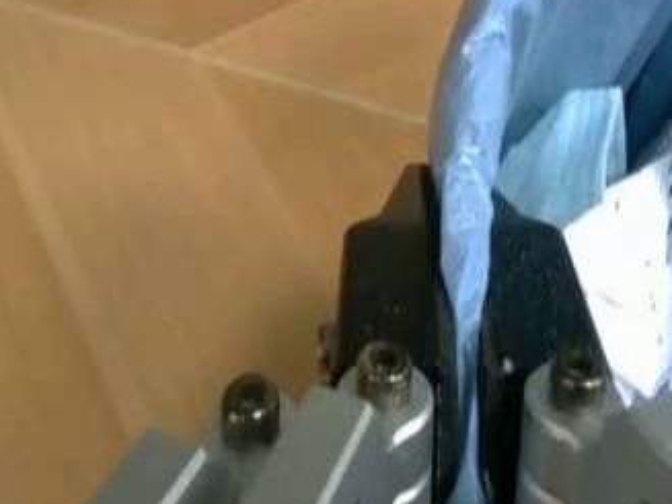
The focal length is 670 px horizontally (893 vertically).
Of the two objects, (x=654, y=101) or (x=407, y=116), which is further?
(x=407, y=116)

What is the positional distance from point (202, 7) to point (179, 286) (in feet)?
0.693

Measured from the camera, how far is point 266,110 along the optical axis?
0.540 m

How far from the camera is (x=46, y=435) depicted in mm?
414

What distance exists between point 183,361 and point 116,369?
41mm

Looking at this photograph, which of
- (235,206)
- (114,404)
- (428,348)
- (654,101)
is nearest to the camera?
(428,348)

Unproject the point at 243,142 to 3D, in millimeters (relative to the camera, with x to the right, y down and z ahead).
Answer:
(-70, -64, 522)

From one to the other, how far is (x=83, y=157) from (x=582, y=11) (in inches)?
16.50

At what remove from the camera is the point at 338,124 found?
541 millimetres

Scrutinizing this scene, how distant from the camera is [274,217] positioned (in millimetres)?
496

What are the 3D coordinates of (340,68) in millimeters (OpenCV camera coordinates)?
(5, -117, 567)

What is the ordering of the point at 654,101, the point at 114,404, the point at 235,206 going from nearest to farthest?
the point at 654,101
the point at 114,404
the point at 235,206

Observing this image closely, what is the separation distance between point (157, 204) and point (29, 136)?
104 millimetres

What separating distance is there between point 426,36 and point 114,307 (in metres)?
0.322

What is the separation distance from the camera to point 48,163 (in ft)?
1.628

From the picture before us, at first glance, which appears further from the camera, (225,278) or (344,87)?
(344,87)

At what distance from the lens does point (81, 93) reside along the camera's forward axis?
0.527 meters

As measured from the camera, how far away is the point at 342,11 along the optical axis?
0.600m

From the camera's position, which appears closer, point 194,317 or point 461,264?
point 461,264

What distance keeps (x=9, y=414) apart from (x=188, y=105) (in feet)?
0.691

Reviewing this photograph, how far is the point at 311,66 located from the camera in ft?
1.854

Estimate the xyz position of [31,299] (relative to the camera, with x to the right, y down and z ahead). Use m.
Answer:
(-0.196, 0.022, 0.450)

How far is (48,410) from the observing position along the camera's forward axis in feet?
1.381
